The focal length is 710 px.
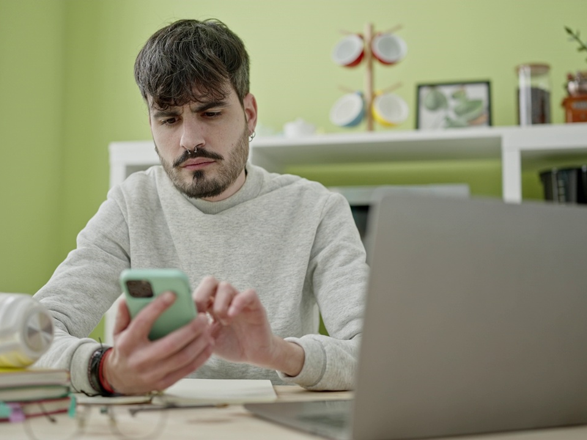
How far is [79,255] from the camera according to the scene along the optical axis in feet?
4.48

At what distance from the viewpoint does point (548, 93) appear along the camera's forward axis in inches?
94.5

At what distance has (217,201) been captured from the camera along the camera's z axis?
5.04 feet

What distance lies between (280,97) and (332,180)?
1.34 feet

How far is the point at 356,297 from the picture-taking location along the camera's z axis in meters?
1.28

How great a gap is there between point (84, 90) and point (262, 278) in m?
1.90

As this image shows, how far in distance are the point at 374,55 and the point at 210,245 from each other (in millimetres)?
1322

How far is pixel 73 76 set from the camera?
3034 mm

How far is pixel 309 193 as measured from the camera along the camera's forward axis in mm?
1551

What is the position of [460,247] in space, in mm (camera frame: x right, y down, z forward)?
(135, 23, 573)

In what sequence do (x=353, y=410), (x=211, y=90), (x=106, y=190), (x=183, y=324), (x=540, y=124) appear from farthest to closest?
(x=106, y=190), (x=540, y=124), (x=211, y=90), (x=183, y=324), (x=353, y=410)

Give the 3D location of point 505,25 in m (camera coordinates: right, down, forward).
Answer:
(0.80, -0.74, 2.68)

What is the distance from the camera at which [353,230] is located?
1470 mm

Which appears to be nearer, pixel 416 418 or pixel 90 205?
pixel 416 418

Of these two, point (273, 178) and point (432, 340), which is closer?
point (432, 340)

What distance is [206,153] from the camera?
56.4 inches

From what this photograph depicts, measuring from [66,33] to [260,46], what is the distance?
0.87 m

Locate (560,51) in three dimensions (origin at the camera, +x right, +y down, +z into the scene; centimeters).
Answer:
(99, -63, 263)

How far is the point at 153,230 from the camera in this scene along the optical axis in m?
1.51

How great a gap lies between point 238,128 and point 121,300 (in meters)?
0.79

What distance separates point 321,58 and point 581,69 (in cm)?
98

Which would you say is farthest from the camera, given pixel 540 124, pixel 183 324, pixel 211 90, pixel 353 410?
pixel 540 124

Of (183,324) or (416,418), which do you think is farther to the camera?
(183,324)
